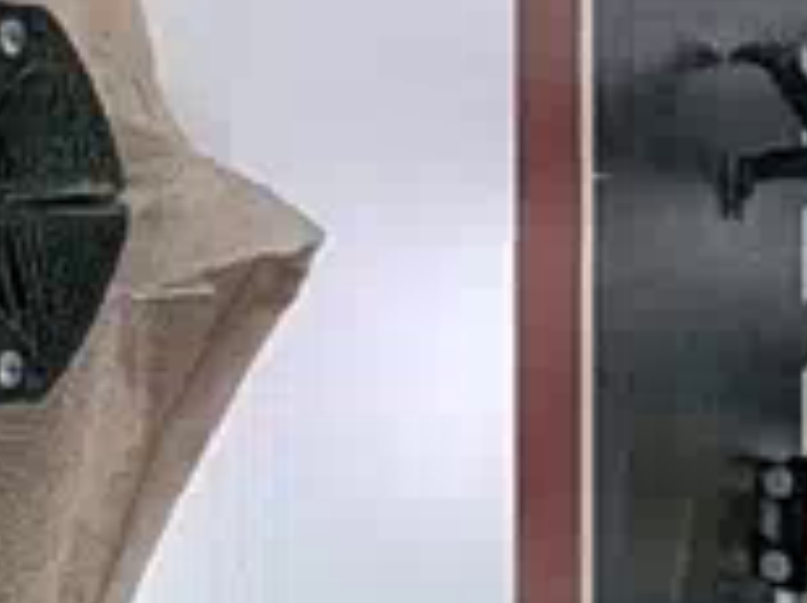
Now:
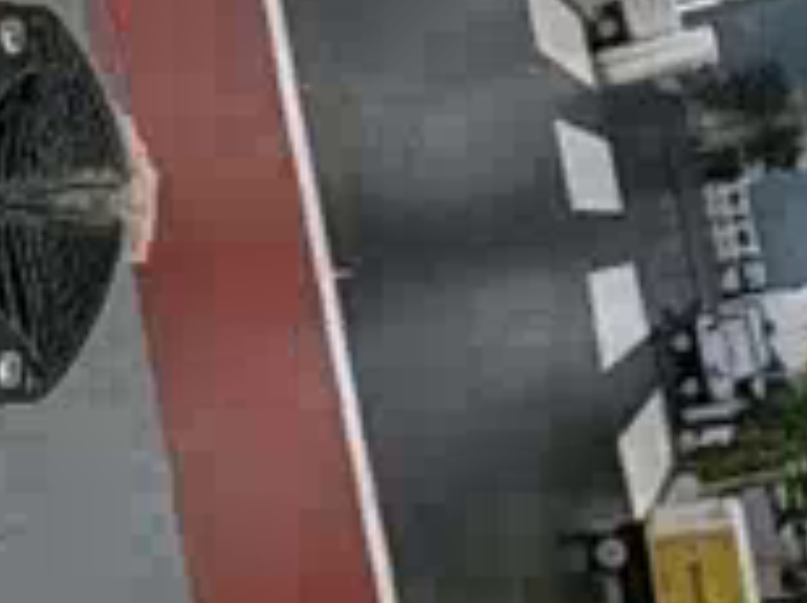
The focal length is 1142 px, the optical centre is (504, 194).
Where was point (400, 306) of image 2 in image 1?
[638, 214]
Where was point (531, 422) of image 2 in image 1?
[730, 343]
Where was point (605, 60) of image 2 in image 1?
out of view
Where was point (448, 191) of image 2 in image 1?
[699, 107]
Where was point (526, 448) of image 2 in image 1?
[721, 367]
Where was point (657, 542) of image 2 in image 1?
out of view
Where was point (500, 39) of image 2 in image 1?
out of view
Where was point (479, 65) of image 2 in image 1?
out of view
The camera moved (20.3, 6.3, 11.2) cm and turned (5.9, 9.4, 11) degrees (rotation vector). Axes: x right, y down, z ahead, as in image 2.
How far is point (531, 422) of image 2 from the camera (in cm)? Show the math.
Match in image 1: (730, 343)
Lens distortion: small
Without the rotation = (730, 343) rotated by (-5.9, -9.4, -11) degrees = (578, 432)
Shift in x = 578 − 531 = 47 px
Pixels from centre = 578 − 504 = 74 px
Depth = (focal length × move right − pixels from centre × move ahead) ÷ shift = (1142 × 20.3 − 74 × 11.2) ÷ 47 = (23182.6 − 828.8) ÷ 47 = 22353.8 ÷ 47 = 475.6 cm
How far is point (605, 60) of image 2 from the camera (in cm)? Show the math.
Match in image 1: out of view, so can't triangulate
Estimated depth ≈ 902.7 cm
